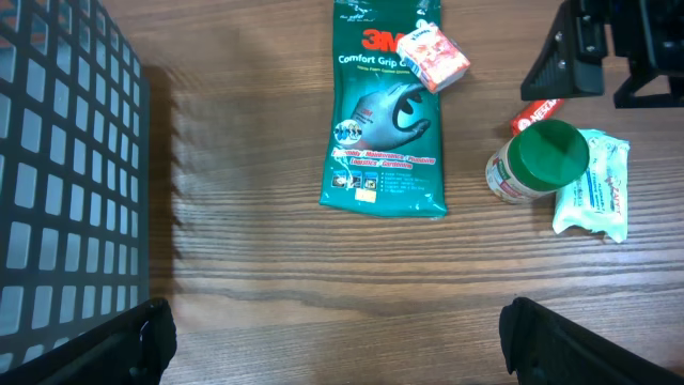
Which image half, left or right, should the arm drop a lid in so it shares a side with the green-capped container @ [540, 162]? right
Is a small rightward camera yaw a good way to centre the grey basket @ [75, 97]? no
